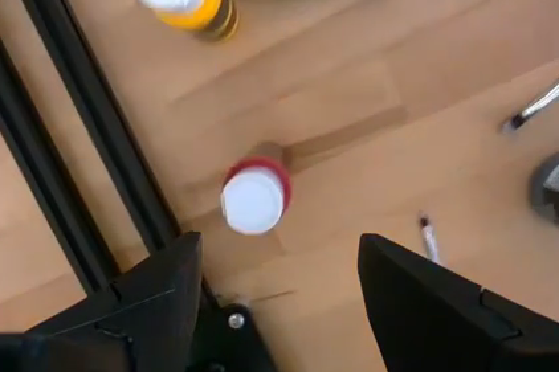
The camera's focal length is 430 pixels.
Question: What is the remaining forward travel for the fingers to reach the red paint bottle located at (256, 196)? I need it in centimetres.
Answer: 7.2 cm

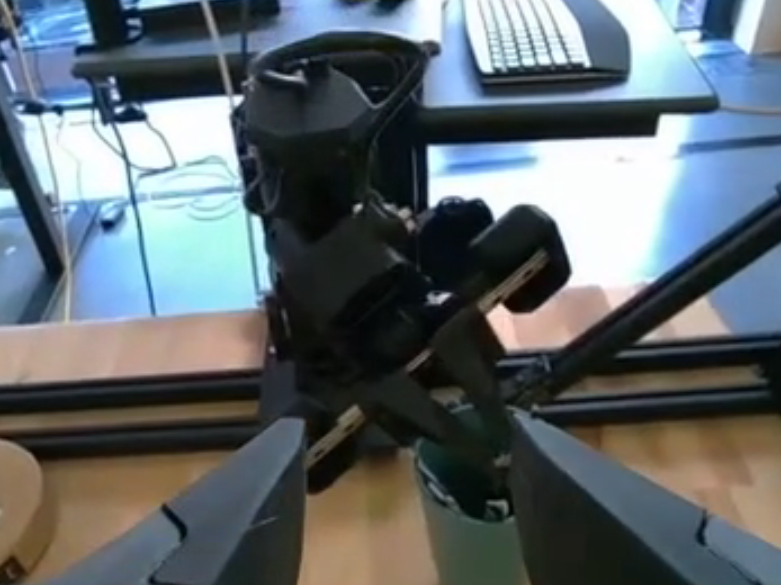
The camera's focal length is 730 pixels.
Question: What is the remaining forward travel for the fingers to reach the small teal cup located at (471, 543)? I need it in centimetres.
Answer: 23.9 cm

